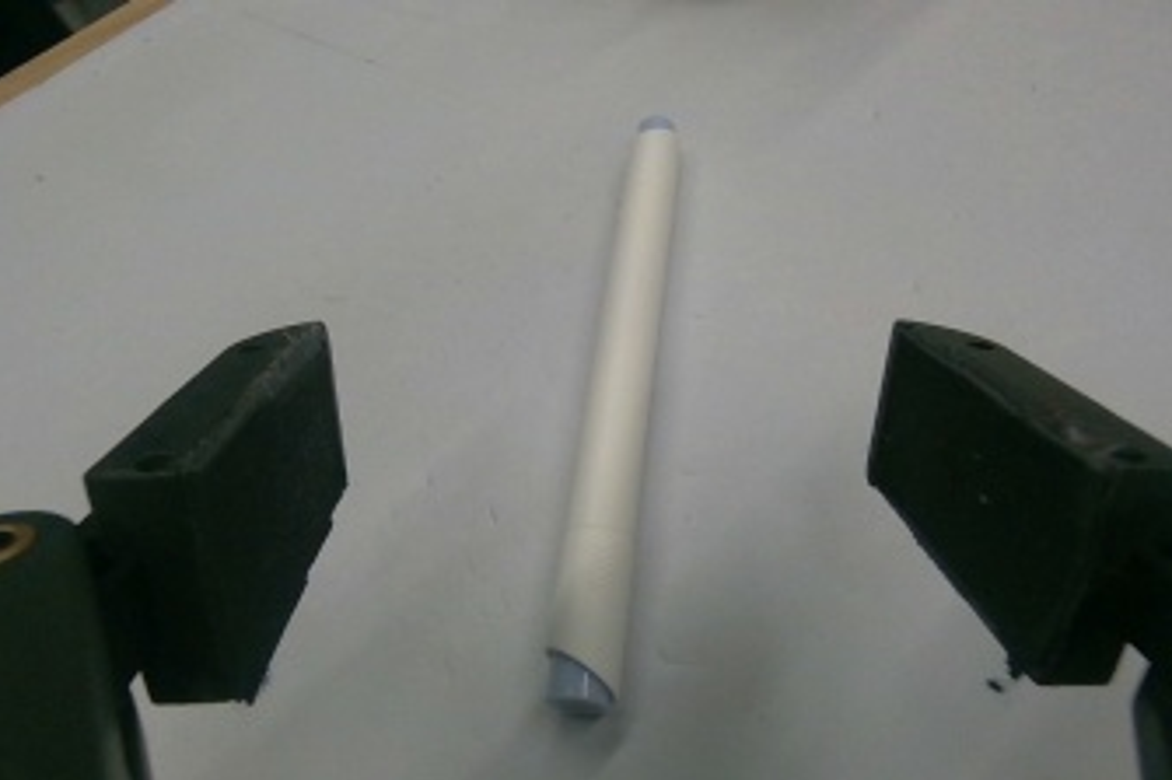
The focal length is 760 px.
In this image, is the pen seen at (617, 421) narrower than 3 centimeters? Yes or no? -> yes
